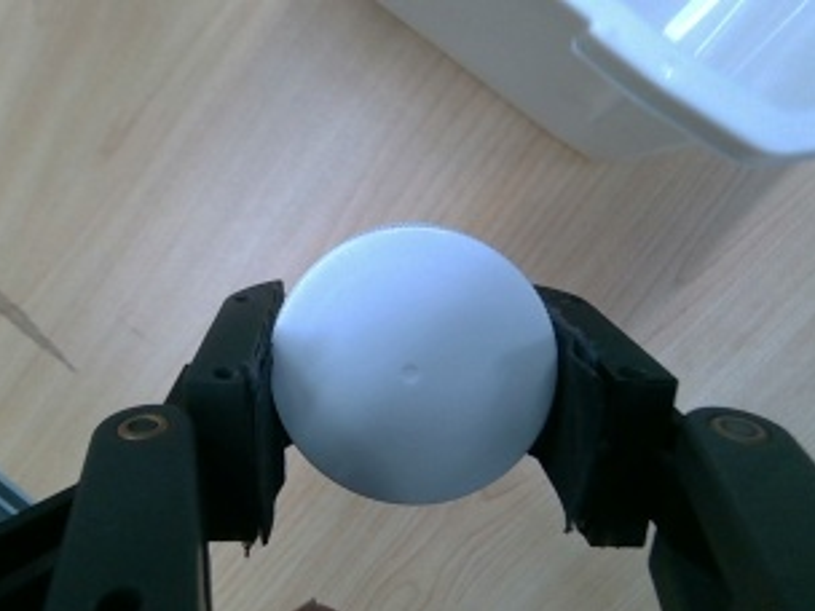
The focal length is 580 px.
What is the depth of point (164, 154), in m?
0.250
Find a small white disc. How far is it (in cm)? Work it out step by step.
Location: (416, 341)
Endpoints: (274, 364), (556, 364)
Size in pixels = 556 - 274 = 282 px
True size ~ 4.4 cm
Distance from the camera = focal length * true size / size in pixels = 580 * 4.4 / 282 = 9.0 cm
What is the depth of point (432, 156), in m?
0.234
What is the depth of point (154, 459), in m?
0.067
